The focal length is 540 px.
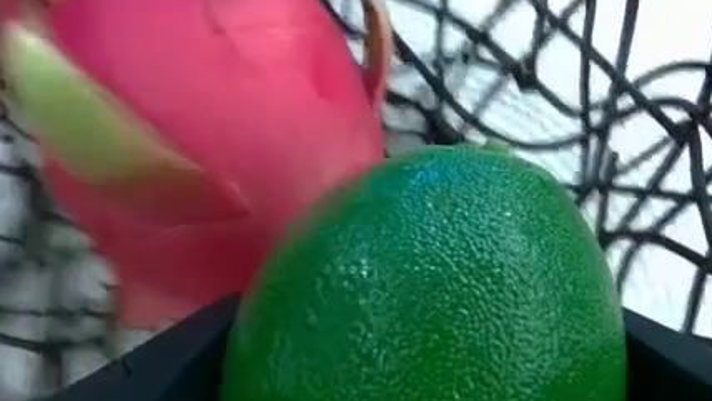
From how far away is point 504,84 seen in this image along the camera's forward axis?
218 millimetres

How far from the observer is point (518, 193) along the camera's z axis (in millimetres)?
78

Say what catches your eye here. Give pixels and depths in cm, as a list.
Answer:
- dragon fruit (188, 115): 10.6 cm

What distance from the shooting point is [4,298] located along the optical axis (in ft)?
0.675

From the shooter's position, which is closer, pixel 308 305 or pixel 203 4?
pixel 308 305

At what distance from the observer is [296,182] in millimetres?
114

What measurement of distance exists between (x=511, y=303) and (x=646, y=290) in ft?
0.454

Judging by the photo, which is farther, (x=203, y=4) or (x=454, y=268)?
(x=203, y=4)

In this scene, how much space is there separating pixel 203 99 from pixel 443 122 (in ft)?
0.417

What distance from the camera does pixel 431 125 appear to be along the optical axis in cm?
21.7

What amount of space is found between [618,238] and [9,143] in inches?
9.74

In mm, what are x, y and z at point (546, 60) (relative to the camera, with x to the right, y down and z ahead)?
(77, -57, 221)

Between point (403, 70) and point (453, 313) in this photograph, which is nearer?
point (453, 313)

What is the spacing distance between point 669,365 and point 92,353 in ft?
0.617

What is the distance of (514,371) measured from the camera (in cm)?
6.7

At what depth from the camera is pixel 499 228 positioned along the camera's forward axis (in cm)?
7.3

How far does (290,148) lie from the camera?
4.47 inches

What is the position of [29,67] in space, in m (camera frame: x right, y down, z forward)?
(-0.058, -0.024, 0.099)
